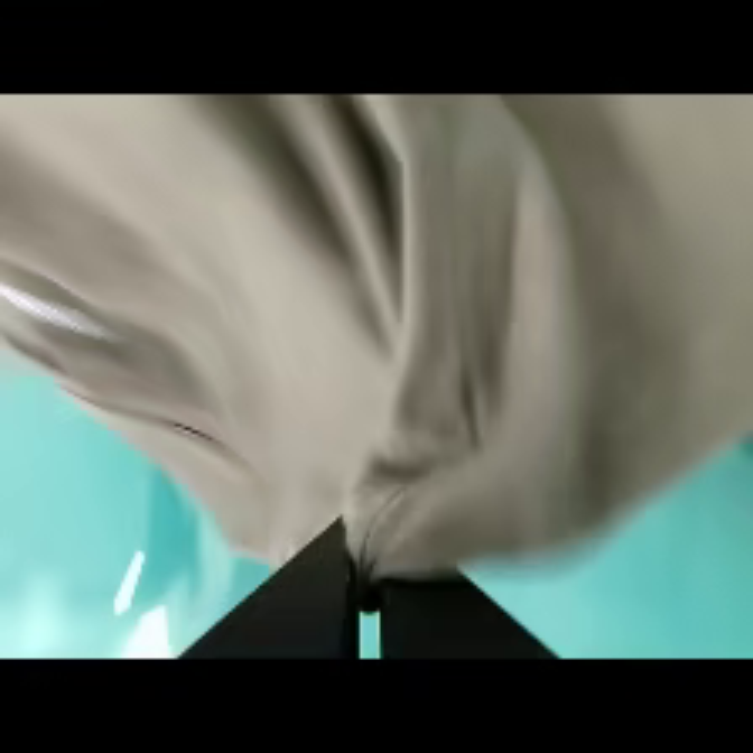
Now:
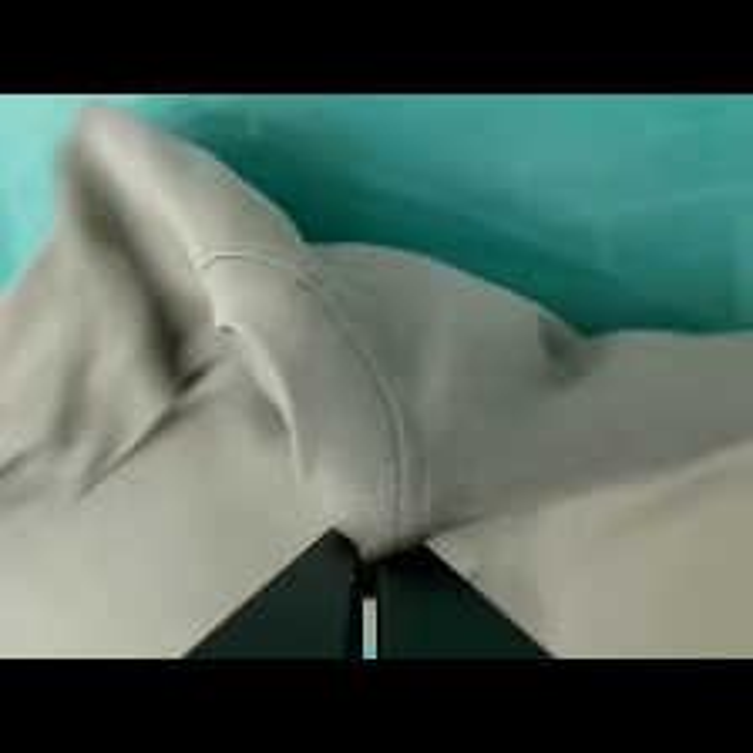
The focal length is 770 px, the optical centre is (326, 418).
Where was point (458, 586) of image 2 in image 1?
on the gripper
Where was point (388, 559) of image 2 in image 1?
on the gripper
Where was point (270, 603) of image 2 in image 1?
on the gripper
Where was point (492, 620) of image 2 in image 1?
on the gripper
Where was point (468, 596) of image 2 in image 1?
on the gripper
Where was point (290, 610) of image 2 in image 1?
on the gripper
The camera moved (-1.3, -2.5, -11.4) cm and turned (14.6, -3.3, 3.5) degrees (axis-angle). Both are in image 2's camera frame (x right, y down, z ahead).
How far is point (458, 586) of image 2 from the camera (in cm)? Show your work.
Same point in image 1: it moves with the camera, so can't triangulate
Depth by eye ≈ 12.6 cm
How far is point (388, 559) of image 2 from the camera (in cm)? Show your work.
Same point in image 1: it moves with the camera, so can't triangulate
Depth by eye ≈ 14.0 cm
